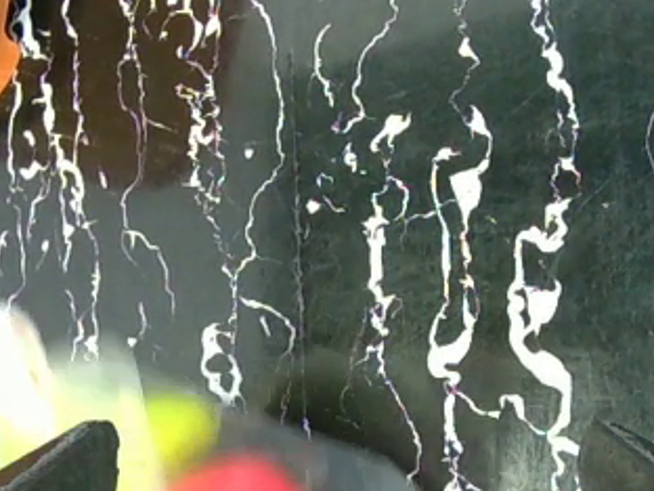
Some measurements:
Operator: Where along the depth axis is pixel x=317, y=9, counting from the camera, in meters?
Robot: 0.419 m or so.
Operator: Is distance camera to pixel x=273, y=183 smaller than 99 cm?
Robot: Yep.
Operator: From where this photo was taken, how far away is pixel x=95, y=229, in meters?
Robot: Roughly 0.484 m from the viewpoint.
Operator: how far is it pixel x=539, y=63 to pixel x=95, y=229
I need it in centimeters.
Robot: Estimated: 26.6 cm.
